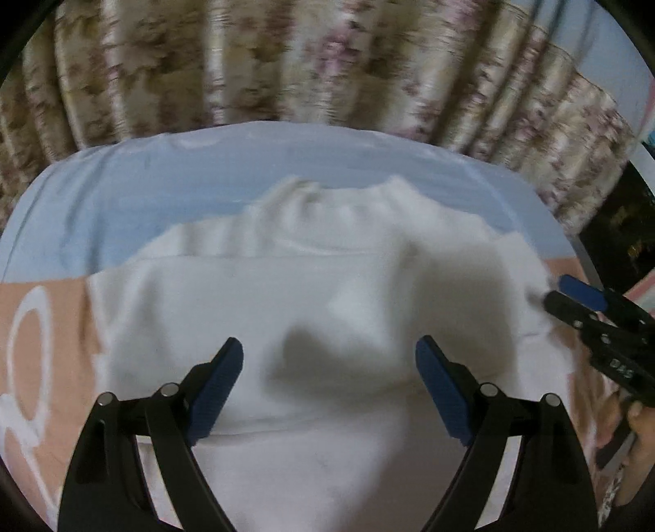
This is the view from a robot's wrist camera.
Operator: Say the depth of the spot at pixel [471, 343]. Answer in cm. Leave out the unit.
Robot: 17.6
Operator: How far is the spot at pixel [346, 408] from me, looking through this camera? Answer in cm. Leave out the unit.
Robot: 13.5
Operator: Estimate the distance from the camera to the spot at pixel [516, 320]. Answer in cm. Leave out the unit.
Robot: 18.5
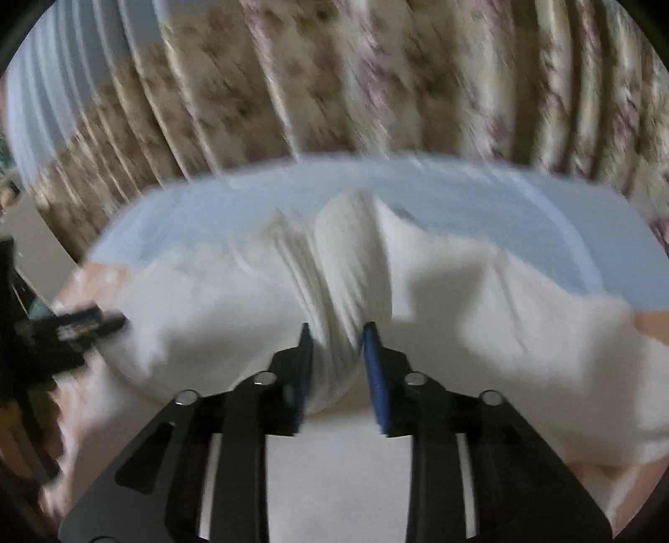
Operator: Say the depth of the spot at pixel [550, 247]. Answer in cm. Leave out the unit.
Robot: 17.2
Operator: How far is the spot at pixel [538, 262] from me, looking through this camera? Answer in cm. Leave out the unit.
Robot: 16.6
Operator: Estimate the distance from the camera to the spot at pixel [375, 187]. Answer in cm. Leave out the unit.
Robot: 28.1
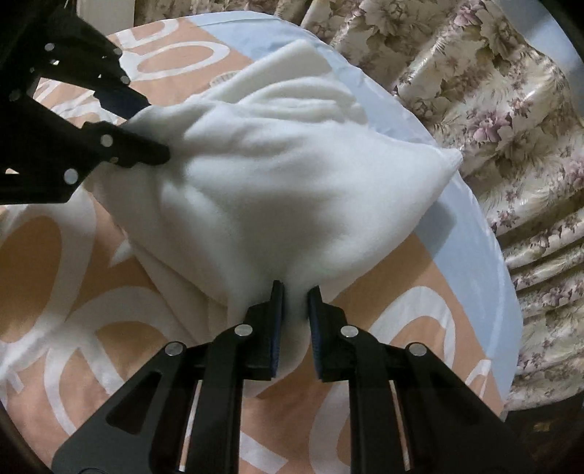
Operator: Say the depth of the spot at pixel [339, 267]. Answer in cm. Leave out the unit.
Robot: 11.2
Operator: How far is the spot at pixel [365, 108] from me, looking through this camera? Answer in cm. Leave out the unit.
Robot: 27.7
Operator: Estimate the distance from the camera to the spot at pixel [395, 90]. Answer in cm. Leave out the unit.
Robot: 47.6
